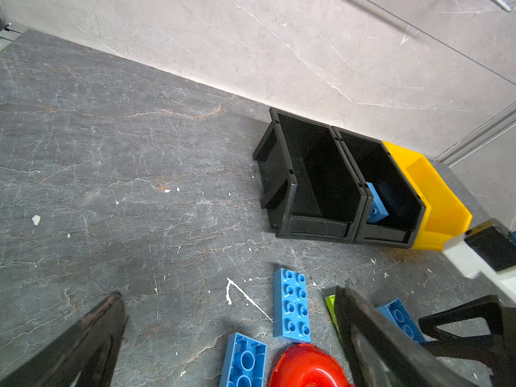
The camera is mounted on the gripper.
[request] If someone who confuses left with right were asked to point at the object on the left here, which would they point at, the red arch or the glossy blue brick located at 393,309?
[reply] the glossy blue brick
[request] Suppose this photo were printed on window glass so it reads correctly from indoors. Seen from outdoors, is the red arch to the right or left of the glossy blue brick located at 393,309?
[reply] right
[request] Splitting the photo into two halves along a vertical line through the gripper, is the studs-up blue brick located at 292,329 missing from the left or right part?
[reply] left
